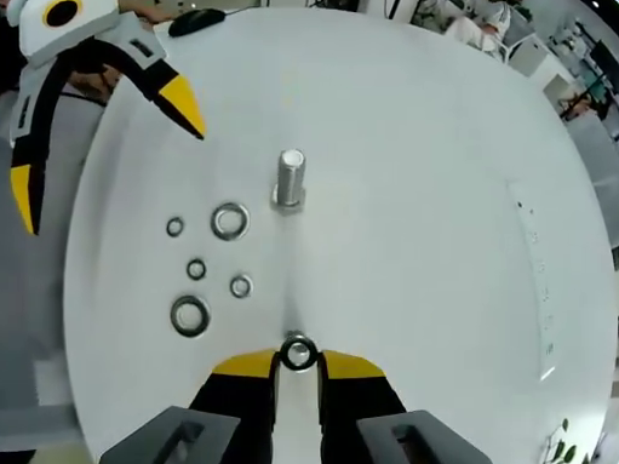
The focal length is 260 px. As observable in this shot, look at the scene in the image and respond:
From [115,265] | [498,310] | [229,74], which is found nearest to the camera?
[115,265]

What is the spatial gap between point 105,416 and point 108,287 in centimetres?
13.5

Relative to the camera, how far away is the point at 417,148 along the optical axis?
0.911 feet

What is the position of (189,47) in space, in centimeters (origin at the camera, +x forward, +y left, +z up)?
(30.6, 18.7, 30.4)

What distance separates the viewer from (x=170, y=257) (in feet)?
0.662

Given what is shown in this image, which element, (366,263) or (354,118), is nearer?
(366,263)

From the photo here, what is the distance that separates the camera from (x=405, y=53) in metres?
0.361

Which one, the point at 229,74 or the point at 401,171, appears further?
the point at 229,74

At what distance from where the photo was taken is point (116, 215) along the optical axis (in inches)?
8.13

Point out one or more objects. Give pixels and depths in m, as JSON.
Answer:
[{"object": "small washer", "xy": [298, 354], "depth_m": 0.124}]

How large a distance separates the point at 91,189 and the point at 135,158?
6.6 centimetres

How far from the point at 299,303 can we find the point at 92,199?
249 mm

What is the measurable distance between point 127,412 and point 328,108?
38.8cm

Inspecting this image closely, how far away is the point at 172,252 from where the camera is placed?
8.01 inches

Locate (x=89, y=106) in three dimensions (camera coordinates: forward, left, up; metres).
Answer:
(0.227, 0.303, 0.183)

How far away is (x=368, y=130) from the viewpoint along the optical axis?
0.904ft

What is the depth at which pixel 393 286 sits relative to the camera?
219 mm

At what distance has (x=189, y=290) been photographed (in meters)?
0.195
